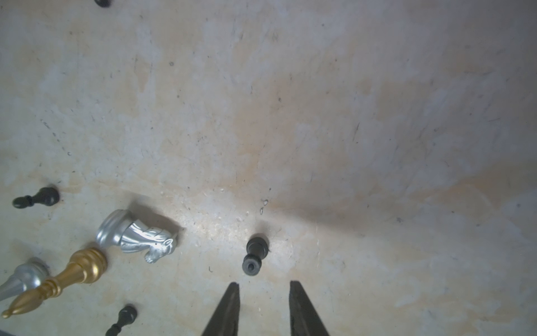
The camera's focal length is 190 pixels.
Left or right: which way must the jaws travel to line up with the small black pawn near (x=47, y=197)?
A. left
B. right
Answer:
A. left
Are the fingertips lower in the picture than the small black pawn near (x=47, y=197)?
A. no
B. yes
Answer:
B. yes
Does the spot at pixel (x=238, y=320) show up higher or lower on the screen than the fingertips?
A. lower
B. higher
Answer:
A. lower
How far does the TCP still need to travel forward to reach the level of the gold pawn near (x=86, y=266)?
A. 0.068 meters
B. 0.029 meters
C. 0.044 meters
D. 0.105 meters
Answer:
C. 0.044 meters
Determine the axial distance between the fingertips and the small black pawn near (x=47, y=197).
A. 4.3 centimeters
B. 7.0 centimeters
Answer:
B. 7.0 centimeters
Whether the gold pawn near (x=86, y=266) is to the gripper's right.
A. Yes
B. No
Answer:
B. No
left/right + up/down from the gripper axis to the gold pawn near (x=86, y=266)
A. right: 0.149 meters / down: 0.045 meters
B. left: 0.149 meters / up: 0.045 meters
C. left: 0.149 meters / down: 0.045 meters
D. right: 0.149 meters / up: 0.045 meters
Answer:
C. left: 0.149 meters / down: 0.045 meters
